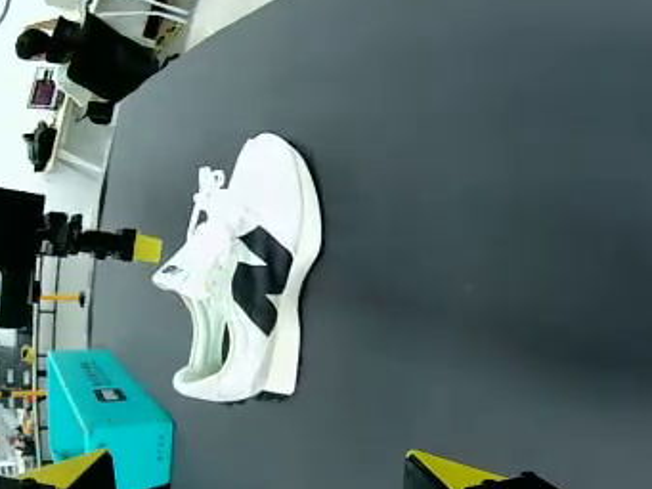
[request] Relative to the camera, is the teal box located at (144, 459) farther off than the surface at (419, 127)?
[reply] yes
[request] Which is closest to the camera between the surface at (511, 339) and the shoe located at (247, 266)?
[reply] the surface at (511, 339)
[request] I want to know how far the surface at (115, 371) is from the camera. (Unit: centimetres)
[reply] 72.8cm
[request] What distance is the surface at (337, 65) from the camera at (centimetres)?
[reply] 43.2cm
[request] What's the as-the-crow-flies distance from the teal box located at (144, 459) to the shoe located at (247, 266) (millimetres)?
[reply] 429mm
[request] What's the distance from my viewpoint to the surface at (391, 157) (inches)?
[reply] 14.6in
